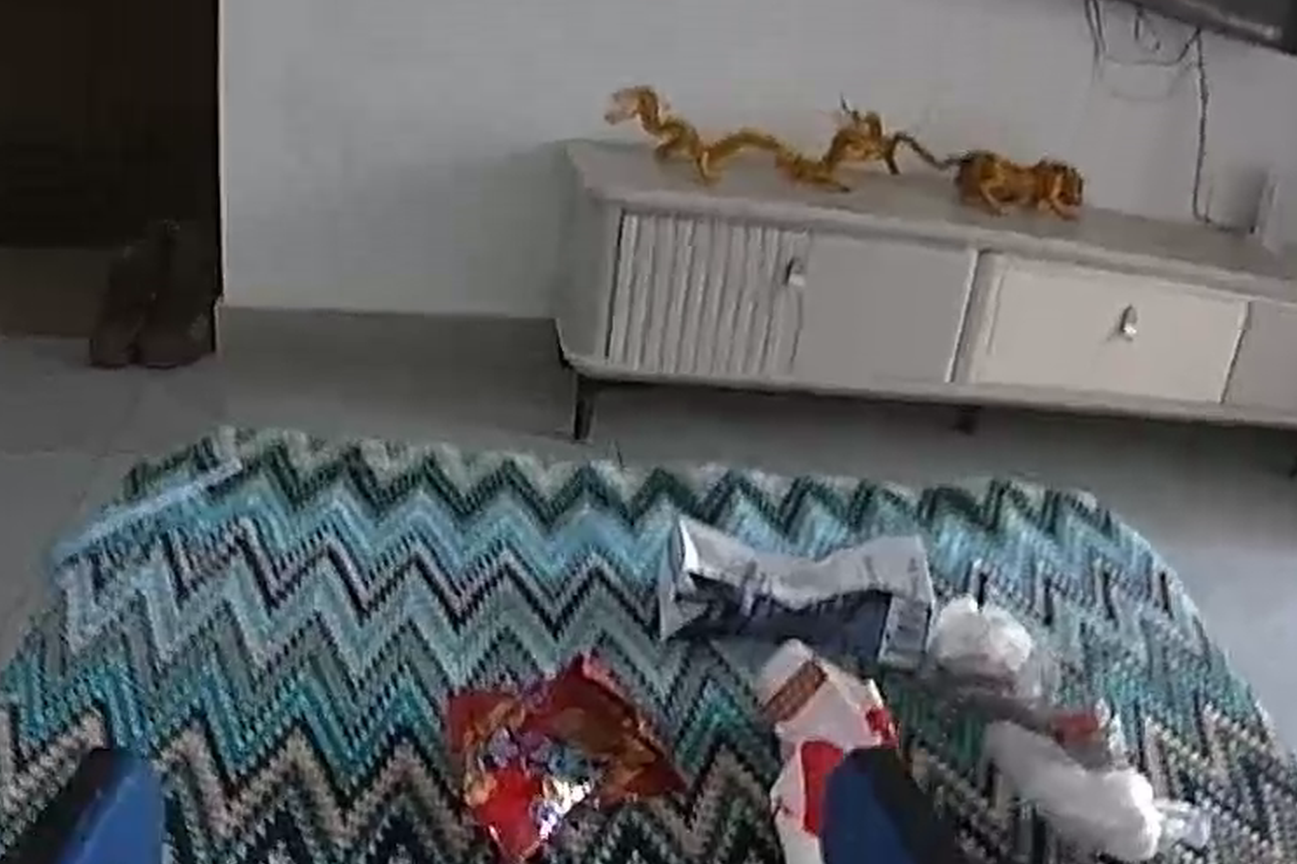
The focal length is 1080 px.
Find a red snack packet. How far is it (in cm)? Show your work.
Pixel: (542, 749)
Edges: (462, 788), (641, 710)
Span in pixels = sqrt((641 - 462)**2 + (788 - 710)**2) = 195 px
Real span ~ 6.9 cm
Distance = focal length * real span / span in pixels = 1080 * 6.9 / 195 = 38.2 cm
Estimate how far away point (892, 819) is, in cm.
9.5
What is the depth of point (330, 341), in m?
1.937
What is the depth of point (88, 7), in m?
2.178
